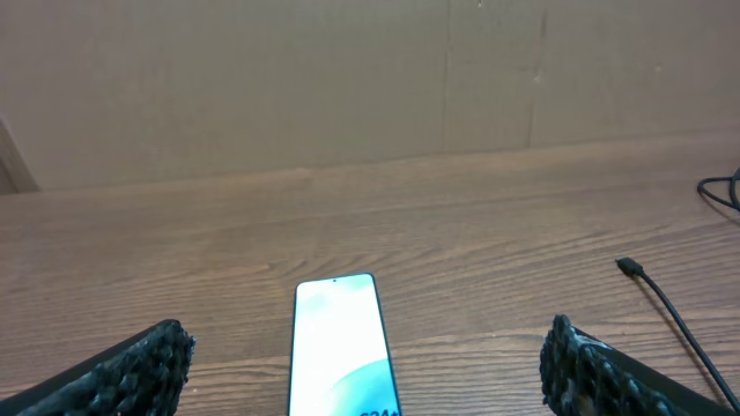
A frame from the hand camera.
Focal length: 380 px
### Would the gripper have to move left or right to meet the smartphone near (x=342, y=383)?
left

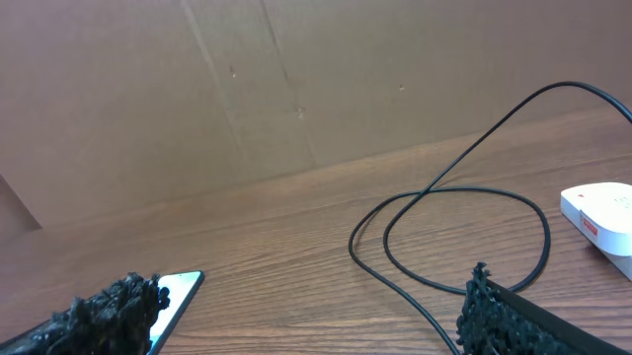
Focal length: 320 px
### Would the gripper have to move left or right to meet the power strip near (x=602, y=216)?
right

